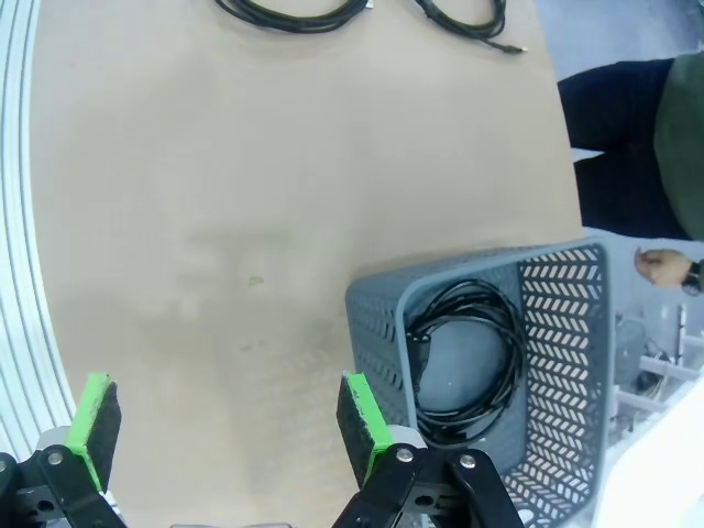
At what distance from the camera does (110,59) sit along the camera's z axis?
0.841ft

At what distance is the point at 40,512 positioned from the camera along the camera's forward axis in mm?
67

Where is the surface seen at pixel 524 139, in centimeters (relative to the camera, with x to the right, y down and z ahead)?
(16.0, -12.3, 32.1)

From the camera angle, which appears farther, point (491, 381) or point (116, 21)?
point (491, 381)

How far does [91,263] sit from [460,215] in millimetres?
304

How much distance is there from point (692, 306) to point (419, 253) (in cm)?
180.7

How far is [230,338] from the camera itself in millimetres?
309

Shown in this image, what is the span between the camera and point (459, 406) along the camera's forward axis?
0.358 meters

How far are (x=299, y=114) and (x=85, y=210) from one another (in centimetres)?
18.9

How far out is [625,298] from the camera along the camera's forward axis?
1.347 m

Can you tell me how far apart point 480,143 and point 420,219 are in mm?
88

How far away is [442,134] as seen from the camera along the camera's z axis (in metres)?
0.330

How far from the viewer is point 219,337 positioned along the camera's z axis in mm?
306

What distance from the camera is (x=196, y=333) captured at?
0.301 m

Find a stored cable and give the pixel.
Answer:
(468,364)

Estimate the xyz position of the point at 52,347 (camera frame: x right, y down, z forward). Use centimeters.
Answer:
(-24.2, 5.8, 26.6)
